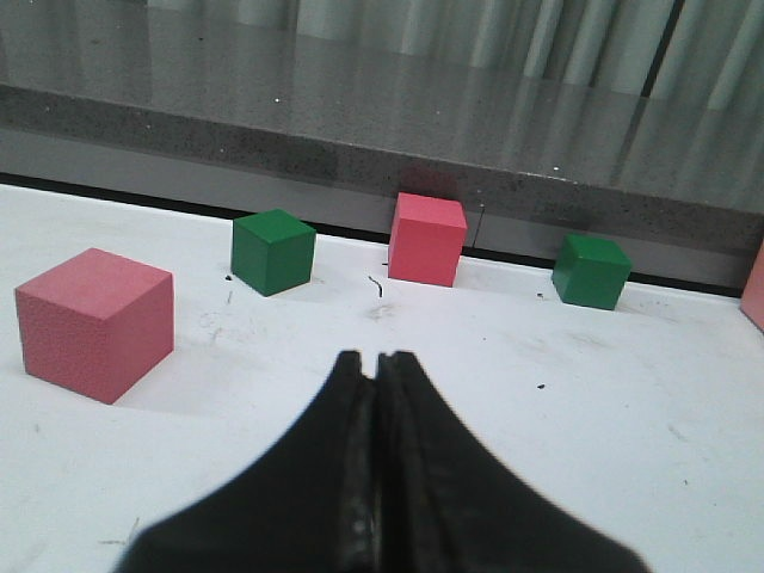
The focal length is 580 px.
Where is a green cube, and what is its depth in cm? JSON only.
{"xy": [272, 251], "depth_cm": 44.5}
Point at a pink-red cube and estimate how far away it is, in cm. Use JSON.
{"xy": [97, 320], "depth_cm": 31.1}
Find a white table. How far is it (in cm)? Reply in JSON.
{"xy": [621, 407], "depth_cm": 41.3}
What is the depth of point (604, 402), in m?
0.42
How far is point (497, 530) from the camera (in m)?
0.06
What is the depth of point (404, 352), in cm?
12.0
